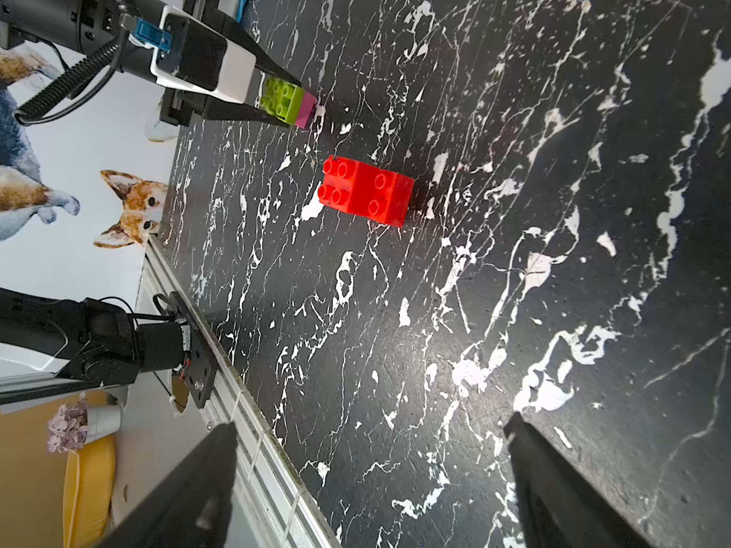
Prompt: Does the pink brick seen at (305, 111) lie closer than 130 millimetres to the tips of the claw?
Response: No

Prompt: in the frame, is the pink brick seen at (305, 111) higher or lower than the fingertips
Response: Higher

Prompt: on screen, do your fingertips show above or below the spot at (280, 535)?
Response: Above

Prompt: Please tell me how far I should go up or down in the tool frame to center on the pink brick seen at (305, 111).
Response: Up by 39 millimetres

